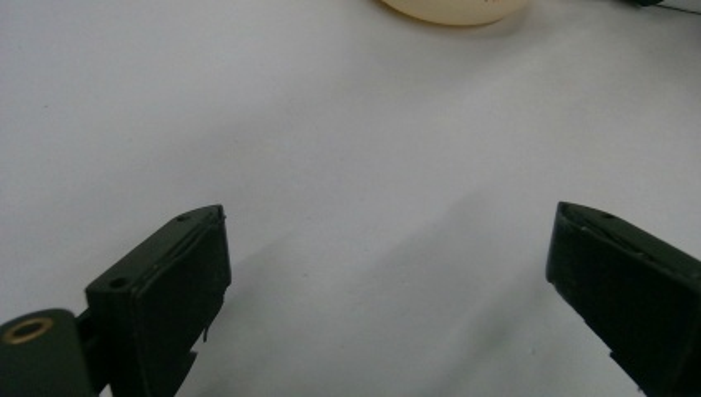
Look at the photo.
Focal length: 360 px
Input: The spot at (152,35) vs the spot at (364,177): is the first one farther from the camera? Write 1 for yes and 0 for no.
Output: 1
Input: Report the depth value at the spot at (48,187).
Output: Approximately 4.8 inches
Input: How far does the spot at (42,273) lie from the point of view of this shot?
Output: Approximately 4.3 inches
